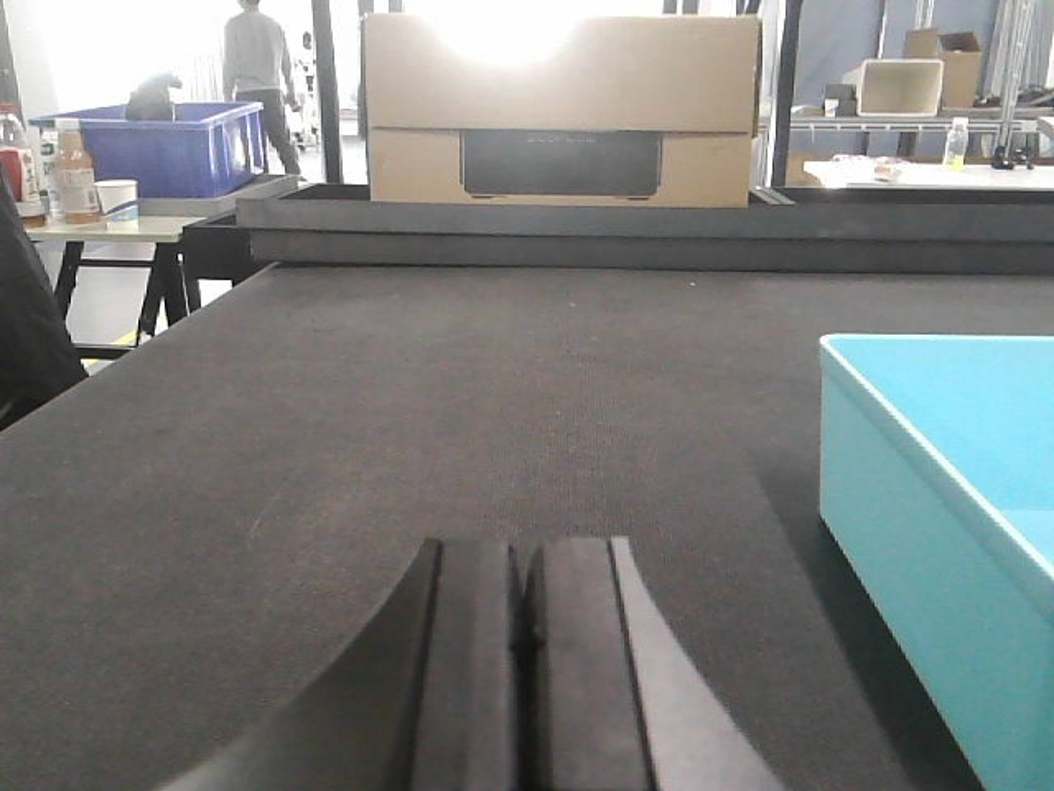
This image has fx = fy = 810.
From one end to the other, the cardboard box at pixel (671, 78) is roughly 45.8 centimeters.
